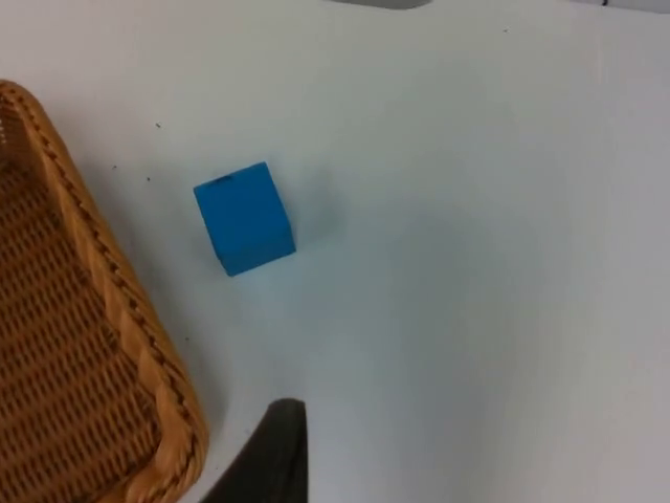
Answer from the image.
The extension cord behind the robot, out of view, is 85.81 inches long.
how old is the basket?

can't tell from the photo

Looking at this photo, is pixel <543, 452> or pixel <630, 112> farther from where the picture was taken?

pixel <630, 112>

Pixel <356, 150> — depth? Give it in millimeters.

470mm

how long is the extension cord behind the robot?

The extension cord is 85.81 inches long.

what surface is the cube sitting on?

It's on a smooth, whitish flat surface that looks like a tabletop.

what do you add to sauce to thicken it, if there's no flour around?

a cornstarch slurry

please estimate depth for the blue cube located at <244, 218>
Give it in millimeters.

399mm

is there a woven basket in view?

yes, at the left edge

